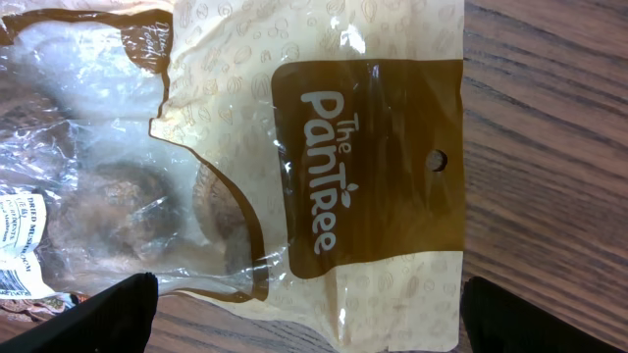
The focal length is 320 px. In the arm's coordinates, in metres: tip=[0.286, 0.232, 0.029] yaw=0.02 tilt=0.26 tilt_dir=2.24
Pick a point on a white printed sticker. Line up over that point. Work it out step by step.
White printed sticker: pixel (23, 207)
Where the gripper would land: (316, 273)
Offset right in the picture ≈ -0.119 m
Offset up in the picture ≈ 0.014 m
Picture right, in the arm's axes = (cos(yaw), sin(yaw)) = (cos(0.02), sin(0.02)) = (1.000, 0.020)
Picture up, in the arm's axes = (-sin(yaw), cos(yaw)) = (-0.020, 1.000)
Move = offset right * picture right + offset up * picture up = -0.119 * (1.000, 0.020) + 0.014 * (-0.020, 1.000) = (-0.119, 0.012) m
New position = tip + move = (0.286, 0.232) + (-0.119, 0.012) = (0.167, 0.244) m
Length of the move = sqrt((-0.119)^2 + 0.012^2) = 0.120 m
Lined up to begin with (within 0.02 m)? 0.120 >= 0.02, so no
